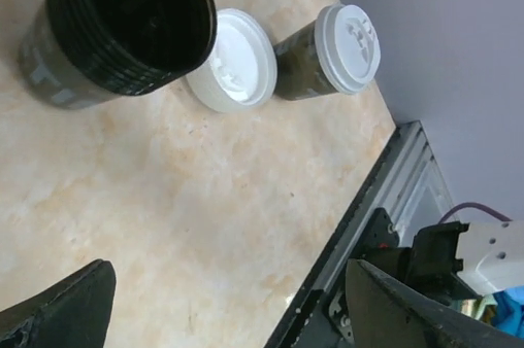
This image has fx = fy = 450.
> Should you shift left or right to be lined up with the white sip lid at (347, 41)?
right
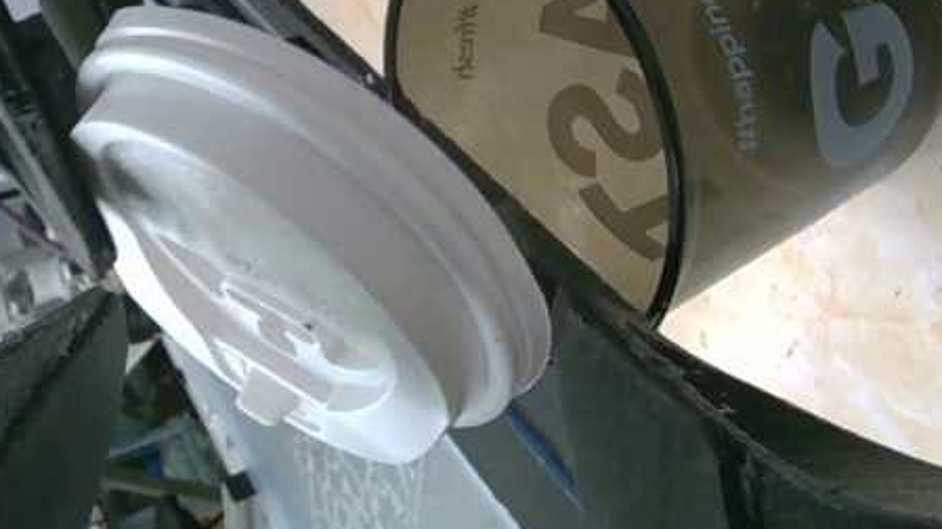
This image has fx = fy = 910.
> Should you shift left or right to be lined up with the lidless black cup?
right
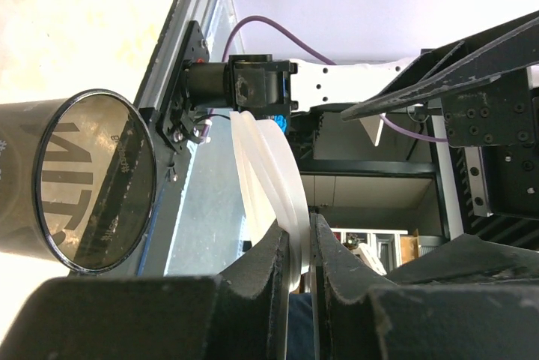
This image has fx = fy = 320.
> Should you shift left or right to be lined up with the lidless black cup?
left
